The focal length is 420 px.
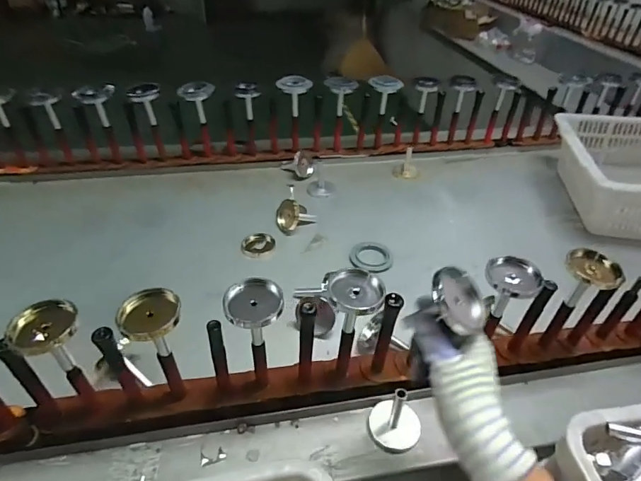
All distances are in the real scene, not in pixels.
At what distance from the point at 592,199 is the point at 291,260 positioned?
60.8 cm

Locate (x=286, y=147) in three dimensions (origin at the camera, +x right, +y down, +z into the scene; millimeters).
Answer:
(-85, -230, 1043)

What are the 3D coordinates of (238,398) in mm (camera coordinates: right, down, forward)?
(-109, 209, 557)

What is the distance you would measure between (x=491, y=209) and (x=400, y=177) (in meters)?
0.225

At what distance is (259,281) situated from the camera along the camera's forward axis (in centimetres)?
46.6

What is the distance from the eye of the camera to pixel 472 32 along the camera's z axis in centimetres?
244.0

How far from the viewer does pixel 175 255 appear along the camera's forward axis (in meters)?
0.929

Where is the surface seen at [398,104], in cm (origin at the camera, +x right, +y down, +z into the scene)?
(18.9, -33.0, 102.1)

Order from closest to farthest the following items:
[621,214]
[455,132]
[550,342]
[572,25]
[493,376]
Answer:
[493,376]
[550,342]
[621,214]
[455,132]
[572,25]

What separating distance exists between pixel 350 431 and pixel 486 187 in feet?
2.212

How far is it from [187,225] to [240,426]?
1.727 ft

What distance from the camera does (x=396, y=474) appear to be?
1.639 feet

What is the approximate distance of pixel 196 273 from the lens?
94.4 centimetres

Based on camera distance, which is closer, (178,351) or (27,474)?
(27,474)

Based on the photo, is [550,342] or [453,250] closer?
[550,342]

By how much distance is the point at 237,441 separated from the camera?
52.5 centimetres

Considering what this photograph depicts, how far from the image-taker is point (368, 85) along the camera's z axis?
0.980 metres

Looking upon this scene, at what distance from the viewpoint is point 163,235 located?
36.07 inches

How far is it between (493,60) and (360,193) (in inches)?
75.12

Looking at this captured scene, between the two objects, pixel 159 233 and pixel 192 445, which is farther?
pixel 159 233

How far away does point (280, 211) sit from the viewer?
0.892 meters

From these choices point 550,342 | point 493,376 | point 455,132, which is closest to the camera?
point 493,376

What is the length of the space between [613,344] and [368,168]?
0.619 m
